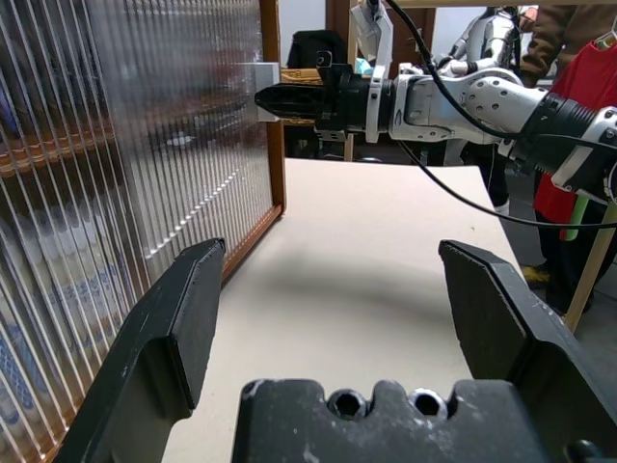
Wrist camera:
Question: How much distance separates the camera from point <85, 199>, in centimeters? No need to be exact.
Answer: 20

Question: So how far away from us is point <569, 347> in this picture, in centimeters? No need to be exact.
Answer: 7

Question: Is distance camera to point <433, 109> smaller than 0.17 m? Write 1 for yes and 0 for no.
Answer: 0

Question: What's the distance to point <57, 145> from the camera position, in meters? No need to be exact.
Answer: 0.18

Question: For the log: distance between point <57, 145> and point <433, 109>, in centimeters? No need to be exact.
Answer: 29

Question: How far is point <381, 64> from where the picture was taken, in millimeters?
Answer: 352

